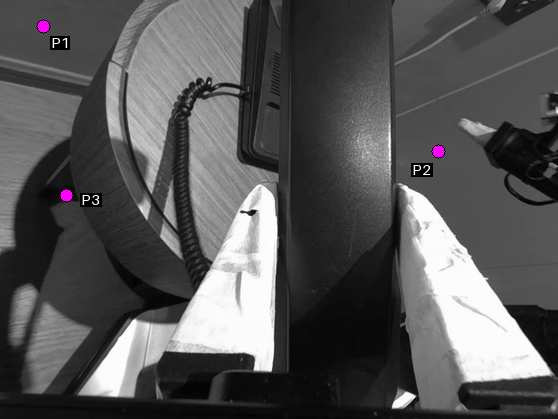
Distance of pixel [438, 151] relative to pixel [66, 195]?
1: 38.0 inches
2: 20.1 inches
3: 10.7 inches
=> 1
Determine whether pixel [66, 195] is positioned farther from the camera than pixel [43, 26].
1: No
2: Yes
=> 2
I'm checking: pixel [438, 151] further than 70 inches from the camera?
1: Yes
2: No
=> 2
